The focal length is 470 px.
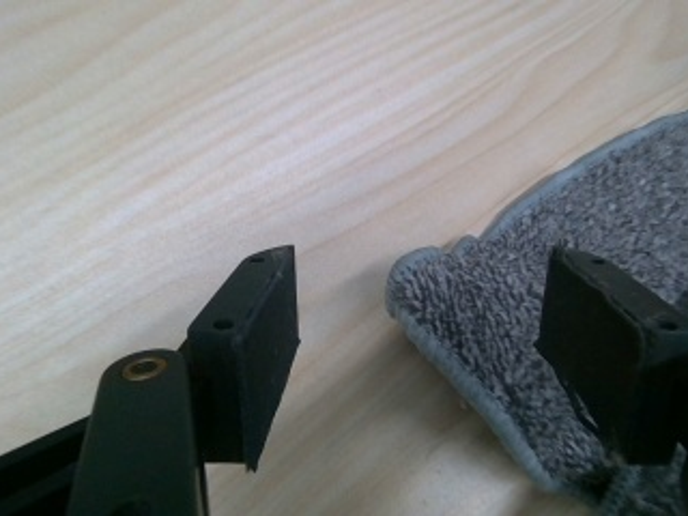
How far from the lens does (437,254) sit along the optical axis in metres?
0.155

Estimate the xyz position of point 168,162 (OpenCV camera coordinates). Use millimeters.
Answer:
(-58, -32, 162)

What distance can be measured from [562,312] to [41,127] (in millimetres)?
168

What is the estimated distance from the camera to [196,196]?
15.8cm

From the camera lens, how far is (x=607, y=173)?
0.577 feet

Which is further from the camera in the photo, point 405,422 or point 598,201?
point 598,201

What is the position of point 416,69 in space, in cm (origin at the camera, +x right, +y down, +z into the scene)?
(2.9, -7.6, 18.7)

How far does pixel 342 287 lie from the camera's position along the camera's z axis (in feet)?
0.500

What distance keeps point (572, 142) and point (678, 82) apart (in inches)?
2.89

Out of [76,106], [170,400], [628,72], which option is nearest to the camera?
[170,400]

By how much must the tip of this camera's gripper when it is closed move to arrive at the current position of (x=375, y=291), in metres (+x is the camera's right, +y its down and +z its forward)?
(-0.009, 0.003, 0.041)

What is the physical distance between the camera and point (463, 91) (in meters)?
0.186

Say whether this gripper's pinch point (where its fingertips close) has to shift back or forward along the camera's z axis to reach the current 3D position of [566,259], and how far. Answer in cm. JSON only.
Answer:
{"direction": "back", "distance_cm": 2.0}

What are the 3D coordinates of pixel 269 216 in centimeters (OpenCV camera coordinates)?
(-2.4, -1.4, 15.8)

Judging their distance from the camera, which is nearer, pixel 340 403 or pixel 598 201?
pixel 340 403

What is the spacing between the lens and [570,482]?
0.421 feet

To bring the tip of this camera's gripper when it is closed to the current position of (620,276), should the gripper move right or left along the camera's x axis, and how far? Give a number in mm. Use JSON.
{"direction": "right", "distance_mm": 33}

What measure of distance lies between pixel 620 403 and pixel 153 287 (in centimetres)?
12.7

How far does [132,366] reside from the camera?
2.78 inches

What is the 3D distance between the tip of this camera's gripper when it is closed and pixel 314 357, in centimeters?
4.8

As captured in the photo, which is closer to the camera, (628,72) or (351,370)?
(351,370)

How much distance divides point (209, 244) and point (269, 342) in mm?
77

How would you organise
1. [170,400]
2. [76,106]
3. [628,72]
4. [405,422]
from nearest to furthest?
[170,400]
[405,422]
[76,106]
[628,72]

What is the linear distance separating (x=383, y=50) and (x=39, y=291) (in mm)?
148

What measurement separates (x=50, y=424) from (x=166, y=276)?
4.9 centimetres

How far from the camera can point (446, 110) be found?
7.15 inches

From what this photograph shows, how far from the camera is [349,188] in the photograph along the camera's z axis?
0.165 metres
